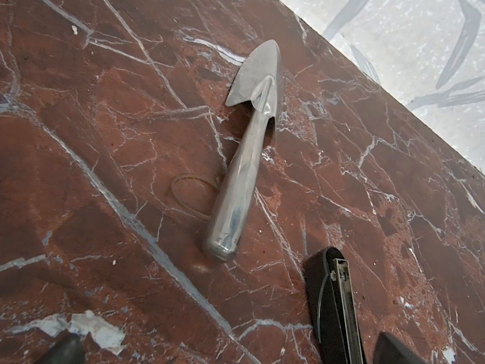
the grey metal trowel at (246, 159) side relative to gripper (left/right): Right
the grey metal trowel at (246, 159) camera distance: 23.4 centimeters
